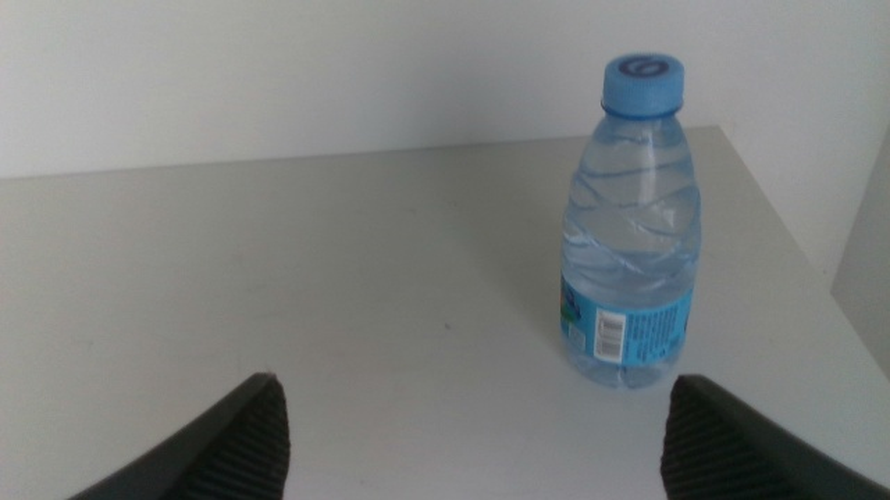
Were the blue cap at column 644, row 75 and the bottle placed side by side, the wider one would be the bottle.
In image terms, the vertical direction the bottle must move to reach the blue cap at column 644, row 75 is up.
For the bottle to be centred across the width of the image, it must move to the left.
